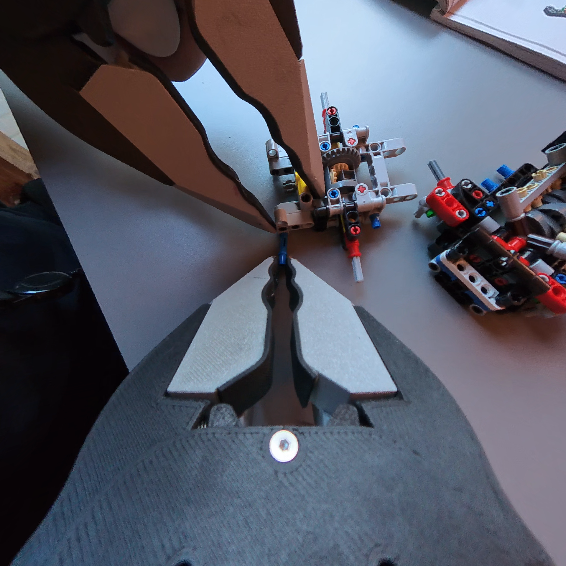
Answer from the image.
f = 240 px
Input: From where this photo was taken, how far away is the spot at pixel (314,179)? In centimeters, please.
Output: 12.8 cm
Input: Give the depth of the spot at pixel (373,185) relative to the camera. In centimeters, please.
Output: 15.2 cm
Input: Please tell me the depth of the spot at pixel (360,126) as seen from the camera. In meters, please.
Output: 0.177 m
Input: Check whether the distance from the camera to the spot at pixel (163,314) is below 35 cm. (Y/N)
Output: Y
